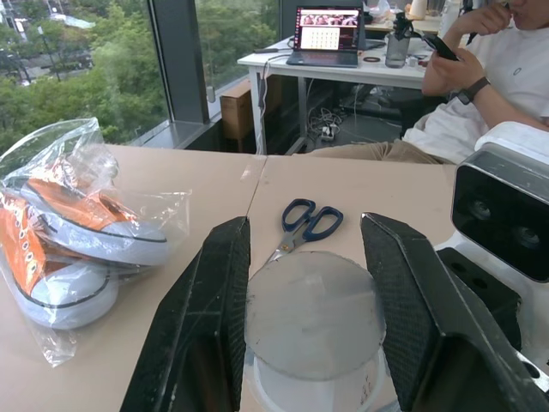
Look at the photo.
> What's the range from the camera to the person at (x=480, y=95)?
Somewhere near 842 mm.
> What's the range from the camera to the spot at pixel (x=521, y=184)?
Somewhere near 107 mm.
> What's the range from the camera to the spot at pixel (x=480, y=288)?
Somewhere near 139 mm.
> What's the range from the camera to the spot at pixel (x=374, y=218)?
Somewhere near 105 mm.
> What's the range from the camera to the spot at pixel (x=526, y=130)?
Somewhere near 115 mm.
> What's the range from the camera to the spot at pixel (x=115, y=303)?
Somewhere near 364 mm.
